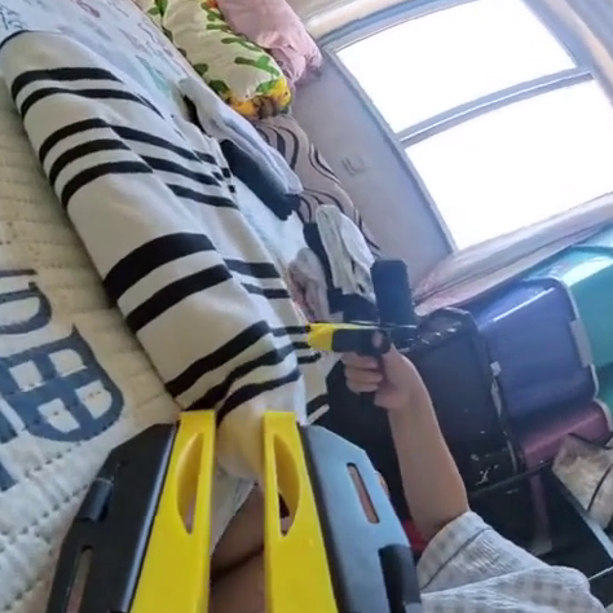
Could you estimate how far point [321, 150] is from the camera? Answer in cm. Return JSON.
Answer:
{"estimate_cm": 177.0}
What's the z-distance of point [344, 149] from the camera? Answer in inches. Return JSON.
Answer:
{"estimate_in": 69.5}
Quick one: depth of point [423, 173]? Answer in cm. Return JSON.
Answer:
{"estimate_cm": 188.2}
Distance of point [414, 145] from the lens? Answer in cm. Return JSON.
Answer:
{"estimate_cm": 189.6}
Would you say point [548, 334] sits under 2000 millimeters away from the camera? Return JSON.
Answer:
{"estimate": true}
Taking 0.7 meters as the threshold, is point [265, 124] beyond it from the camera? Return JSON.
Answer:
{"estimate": true}
